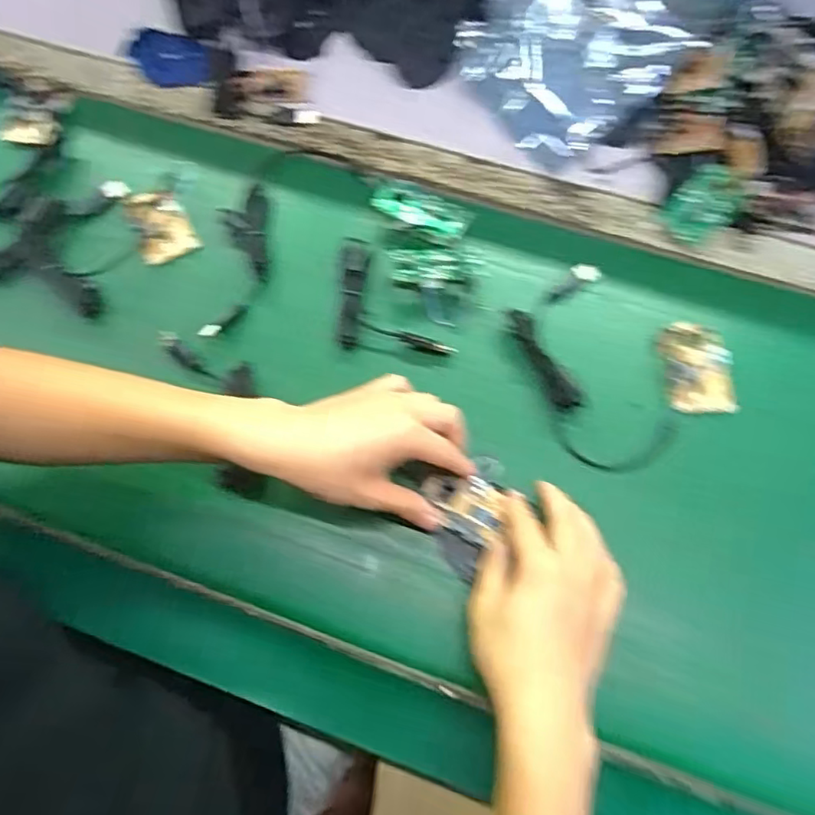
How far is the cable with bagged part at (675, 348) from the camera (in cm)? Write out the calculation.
Edge pixels: (569, 269), (673, 442)
True size: about 16.6 cm
Size in pixels = sqrt((673 - 569)^2 + (442 - 269)^2) = 202 px
Focal length: about 590 px
Distance from the camera = focal length * true size / size in pixels = 590 * 16.6 / 202 = 48.5 cm
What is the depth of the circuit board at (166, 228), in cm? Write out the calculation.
Edge pixels: (144, 192), (170, 262)
True size: about 6.9 cm
Size in pixels = sqrt((170 - 144)^2 + (262 - 192)^2) = 75 px
Distance from the camera = focal length * true size / size in pixels = 590 * 6.9 / 75 = 54.3 cm
